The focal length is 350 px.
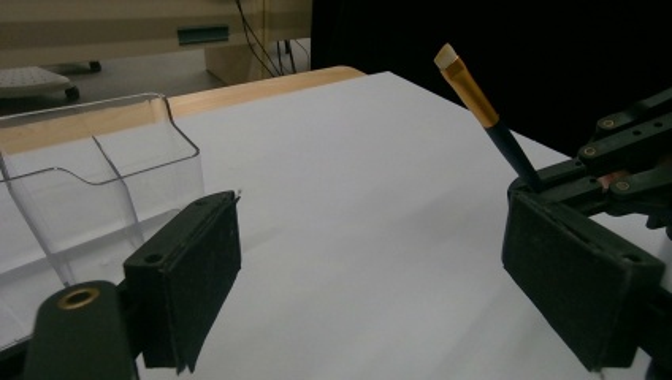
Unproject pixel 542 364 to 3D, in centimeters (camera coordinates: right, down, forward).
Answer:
(13.2, 11.2, 21.9)

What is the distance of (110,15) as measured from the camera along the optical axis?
1134 millimetres

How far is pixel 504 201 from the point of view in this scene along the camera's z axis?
35.3 centimetres

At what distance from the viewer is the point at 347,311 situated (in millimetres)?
232

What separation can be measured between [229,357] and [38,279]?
10.7 cm

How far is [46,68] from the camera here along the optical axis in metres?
1.630

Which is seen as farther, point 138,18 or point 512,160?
point 138,18

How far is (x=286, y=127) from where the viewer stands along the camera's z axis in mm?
414

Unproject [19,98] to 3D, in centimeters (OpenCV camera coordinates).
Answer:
(-135.0, -39.0, 145.7)

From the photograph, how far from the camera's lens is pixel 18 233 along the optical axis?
157mm

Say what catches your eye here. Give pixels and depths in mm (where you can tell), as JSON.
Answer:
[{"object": "brush", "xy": [477, 95], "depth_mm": 132}, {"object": "clear holder", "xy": [86, 190]}]

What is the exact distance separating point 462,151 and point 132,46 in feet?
4.244

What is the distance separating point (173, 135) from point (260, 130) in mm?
180

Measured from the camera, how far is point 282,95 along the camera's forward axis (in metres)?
0.480

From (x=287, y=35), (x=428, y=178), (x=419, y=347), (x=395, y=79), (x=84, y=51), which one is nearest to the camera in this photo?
(x=419, y=347)

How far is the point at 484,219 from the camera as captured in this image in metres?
0.326

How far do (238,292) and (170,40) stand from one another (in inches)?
54.36
